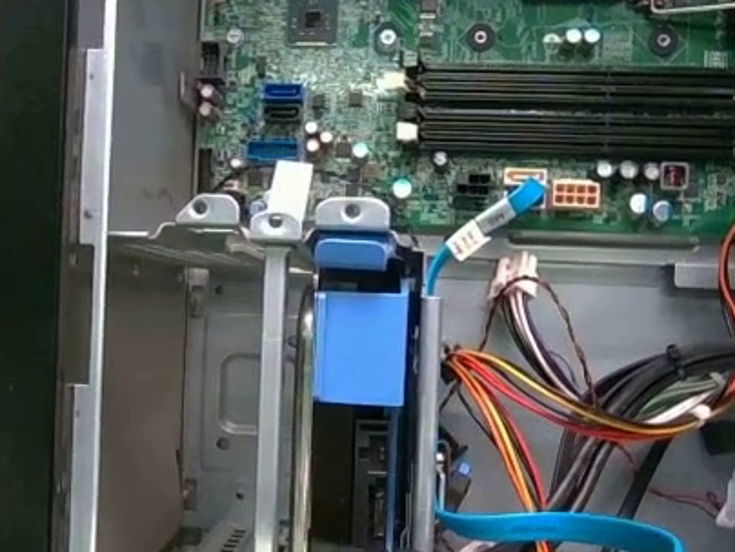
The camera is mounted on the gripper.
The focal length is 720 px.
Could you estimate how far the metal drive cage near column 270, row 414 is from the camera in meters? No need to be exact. 0.17m
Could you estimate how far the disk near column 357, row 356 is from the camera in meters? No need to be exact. 0.17m
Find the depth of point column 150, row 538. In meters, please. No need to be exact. 0.26m
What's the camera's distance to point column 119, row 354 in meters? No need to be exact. 0.23m
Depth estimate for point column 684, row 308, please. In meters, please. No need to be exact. 0.32m
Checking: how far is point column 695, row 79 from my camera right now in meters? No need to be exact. 0.30m
